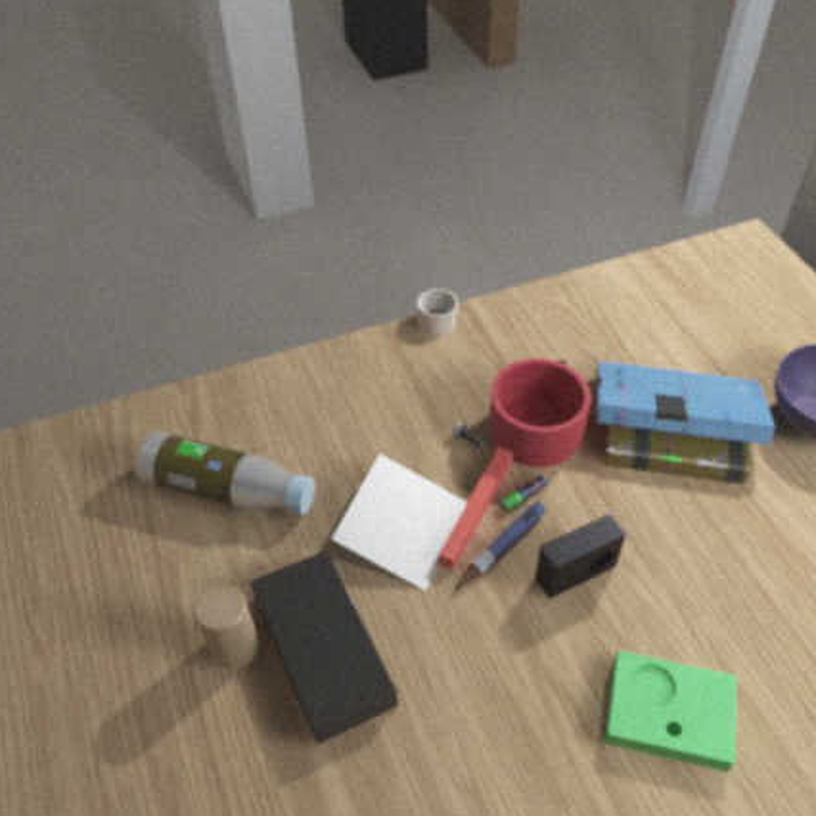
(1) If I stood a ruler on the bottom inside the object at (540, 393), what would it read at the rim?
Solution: Around 1.8 inches.
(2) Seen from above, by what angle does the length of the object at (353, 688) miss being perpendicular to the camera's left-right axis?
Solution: Around 25°.
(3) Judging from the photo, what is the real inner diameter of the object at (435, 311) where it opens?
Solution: Around 1.4 inches.
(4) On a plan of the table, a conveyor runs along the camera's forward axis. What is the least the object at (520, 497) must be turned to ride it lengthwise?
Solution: Around 55°.
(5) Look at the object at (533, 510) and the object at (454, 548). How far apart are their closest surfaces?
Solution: Around 0.4 inches.
